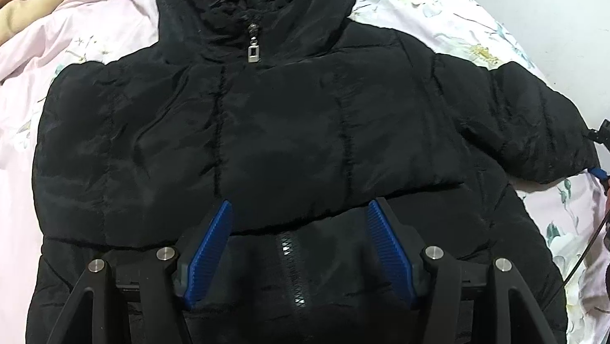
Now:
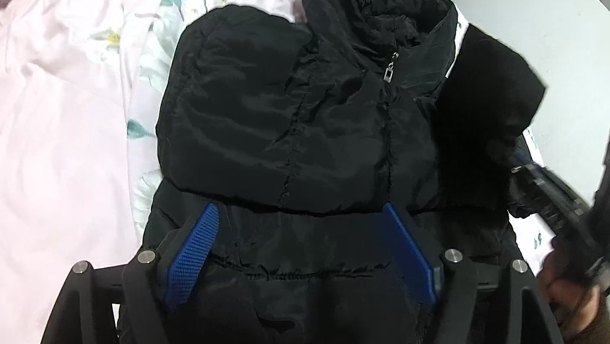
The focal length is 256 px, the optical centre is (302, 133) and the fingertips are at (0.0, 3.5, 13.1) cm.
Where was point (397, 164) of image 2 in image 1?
[228, 169]
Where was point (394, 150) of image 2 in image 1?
[224, 152]
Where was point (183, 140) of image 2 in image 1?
[41, 200]
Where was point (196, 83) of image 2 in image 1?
[42, 150]
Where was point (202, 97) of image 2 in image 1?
[45, 161]
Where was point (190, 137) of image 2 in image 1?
[43, 196]
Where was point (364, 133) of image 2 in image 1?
[170, 145]
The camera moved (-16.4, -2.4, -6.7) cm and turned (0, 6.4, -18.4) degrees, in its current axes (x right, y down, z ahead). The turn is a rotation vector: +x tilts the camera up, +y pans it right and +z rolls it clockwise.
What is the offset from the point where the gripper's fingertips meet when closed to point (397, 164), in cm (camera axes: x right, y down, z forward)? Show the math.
Match in image 1: (228, 169)
Lens distortion: small
Without the rotation = (228, 169) rotated by (0, -6.4, 18.4) degrees = (188, 140)
Parallax in x = 188 - 397 = -209 px
Pixels from centre = 188 - 302 = -114 px
Depth = (focal length * move right - pixels from centre * move ahead) / parallax = (256 * (-16.4) - (-114) * (-6.7)) / (-209) = (-4198.4 - 763.8) / (-209) = -4962.2 / (-209) = 23.7 cm
Right of the camera ~ 9.4 cm
Down from the camera ~ 3.0 cm
From the fingertips = (right, down, depth) - fingertips = (9.4, 3.0, 23.7) - (0.0, 3.5, 13.1) = (9.4, -0.5, 10.6) cm
Would closing now pinch that exact spot? no
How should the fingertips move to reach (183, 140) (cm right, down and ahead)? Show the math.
Match in image 1: (41, 200)
Lens distortion: too large to triangulate
Estimated depth ~ 16.9 cm
Right of the camera ~ -8.4 cm
Down from the camera ~ 0.4 cm
From the fingertips = (right, down, depth) - fingertips = (-8.4, 0.4, 16.9) - (0.0, 3.5, 13.1) = (-8.4, -3.1, 3.8) cm
Would closing now pinch that exact spot? no
